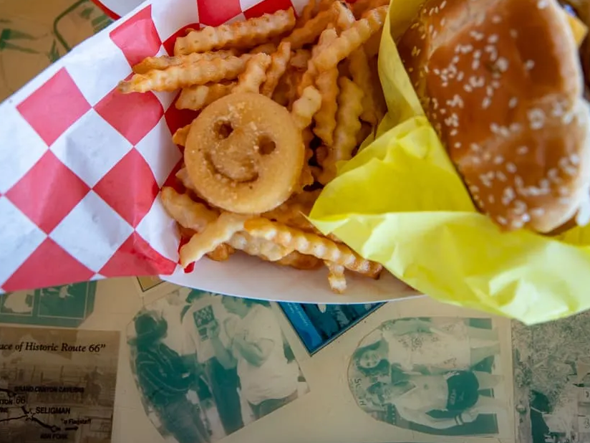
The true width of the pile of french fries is 112 millimetres.
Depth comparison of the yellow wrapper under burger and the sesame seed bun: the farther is the yellow wrapper under burger.
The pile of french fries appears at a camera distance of 341 millimetres.
